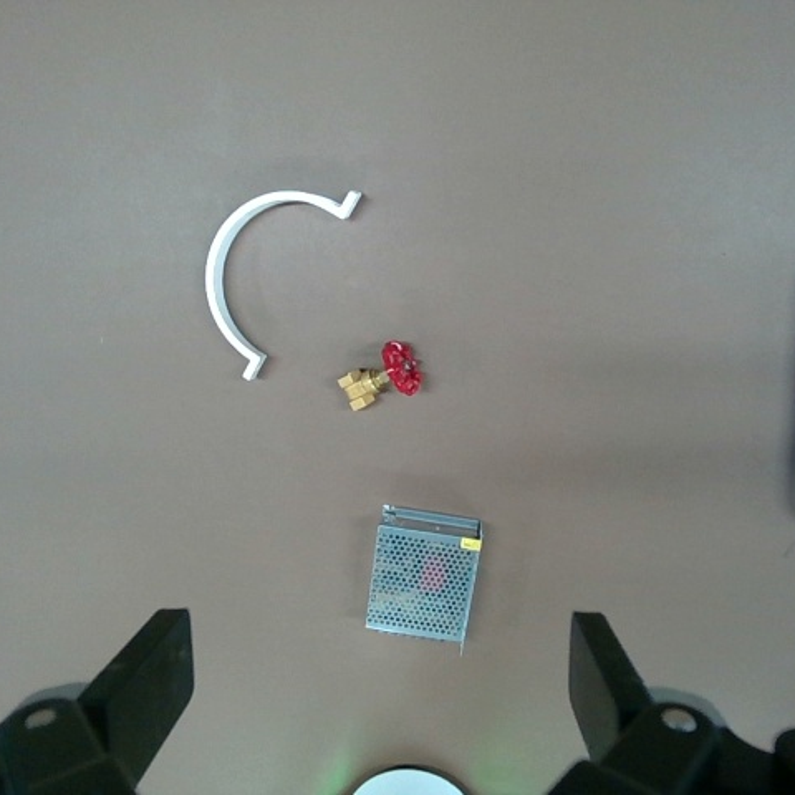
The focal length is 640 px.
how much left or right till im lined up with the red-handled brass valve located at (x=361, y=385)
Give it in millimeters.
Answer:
45 millimeters left
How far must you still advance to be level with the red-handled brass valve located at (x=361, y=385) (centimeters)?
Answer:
43.7 centimeters
